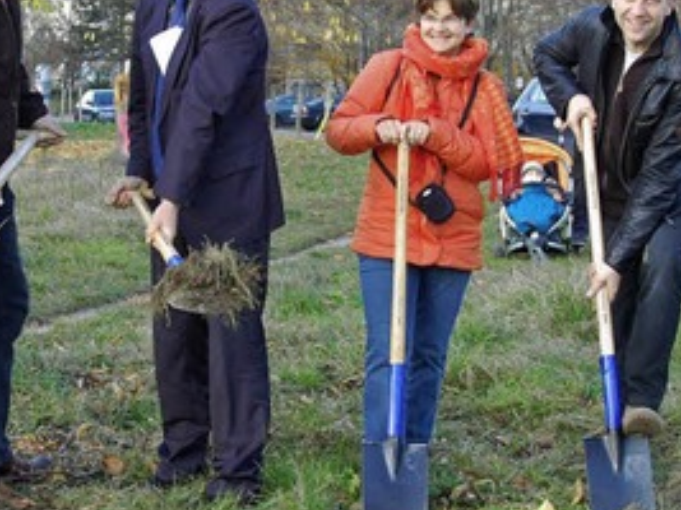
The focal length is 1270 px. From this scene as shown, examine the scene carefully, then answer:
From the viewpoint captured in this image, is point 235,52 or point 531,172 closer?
point 235,52

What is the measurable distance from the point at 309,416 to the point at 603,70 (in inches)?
68.4

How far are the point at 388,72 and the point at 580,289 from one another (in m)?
2.92

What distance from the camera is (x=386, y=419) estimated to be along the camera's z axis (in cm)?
410

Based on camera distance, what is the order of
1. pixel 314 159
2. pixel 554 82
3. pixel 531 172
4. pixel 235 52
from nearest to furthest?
1. pixel 235 52
2. pixel 554 82
3. pixel 531 172
4. pixel 314 159

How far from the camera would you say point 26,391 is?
5.32 meters

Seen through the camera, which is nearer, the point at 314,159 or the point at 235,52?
the point at 235,52

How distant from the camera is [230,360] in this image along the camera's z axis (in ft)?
13.1

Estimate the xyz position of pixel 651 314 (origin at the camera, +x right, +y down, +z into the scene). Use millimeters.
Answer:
(1074, 206, 4432)

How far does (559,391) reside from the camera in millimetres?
5357

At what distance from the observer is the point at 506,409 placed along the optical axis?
17.2 feet

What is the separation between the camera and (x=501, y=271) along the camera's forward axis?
345 inches

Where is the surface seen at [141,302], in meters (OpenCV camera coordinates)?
(-1.17, 0.28, 7.38)

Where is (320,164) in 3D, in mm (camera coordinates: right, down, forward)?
(-306, -1344, 18720)

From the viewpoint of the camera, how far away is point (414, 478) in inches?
151

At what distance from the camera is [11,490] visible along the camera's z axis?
4.18m

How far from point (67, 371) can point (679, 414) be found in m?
2.63

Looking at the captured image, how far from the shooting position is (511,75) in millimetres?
30651

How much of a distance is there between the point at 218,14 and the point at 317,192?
10.9 meters

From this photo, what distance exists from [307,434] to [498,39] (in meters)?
23.7

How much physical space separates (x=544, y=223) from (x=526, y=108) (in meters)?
6.29

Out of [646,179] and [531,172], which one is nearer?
[646,179]

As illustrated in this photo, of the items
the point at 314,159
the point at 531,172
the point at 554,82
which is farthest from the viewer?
the point at 314,159
